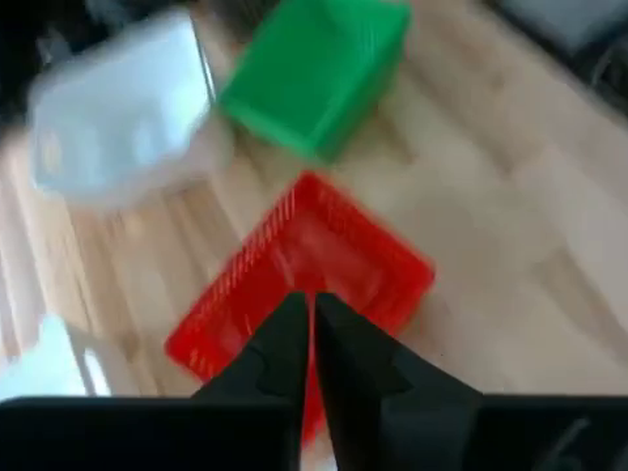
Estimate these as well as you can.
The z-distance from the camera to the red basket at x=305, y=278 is 36.6 cm.
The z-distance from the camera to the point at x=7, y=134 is 55.6 cm.
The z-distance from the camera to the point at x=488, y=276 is 33.9 cm.
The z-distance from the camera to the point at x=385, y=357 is 7.0 cm.
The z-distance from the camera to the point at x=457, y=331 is 33.0 cm.
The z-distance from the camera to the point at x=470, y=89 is 40.2 cm.
